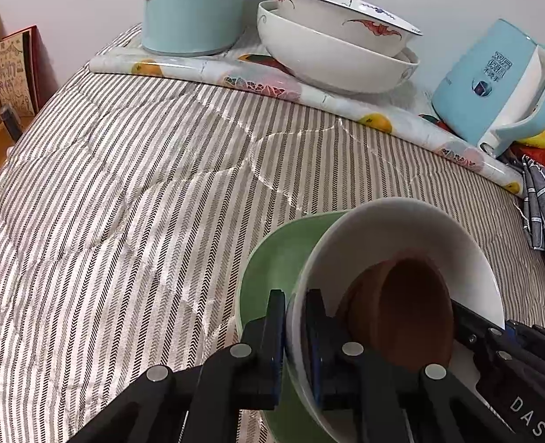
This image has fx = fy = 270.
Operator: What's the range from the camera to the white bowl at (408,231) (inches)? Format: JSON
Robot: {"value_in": 5.2}
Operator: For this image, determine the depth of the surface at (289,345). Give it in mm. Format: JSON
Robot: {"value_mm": 89}
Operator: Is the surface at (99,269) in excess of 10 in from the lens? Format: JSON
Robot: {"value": false}
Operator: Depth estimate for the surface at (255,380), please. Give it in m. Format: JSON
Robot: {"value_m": 0.069}
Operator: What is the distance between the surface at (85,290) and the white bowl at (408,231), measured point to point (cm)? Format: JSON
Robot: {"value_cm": 19.4}
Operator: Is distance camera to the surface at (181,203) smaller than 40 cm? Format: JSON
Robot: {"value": true}
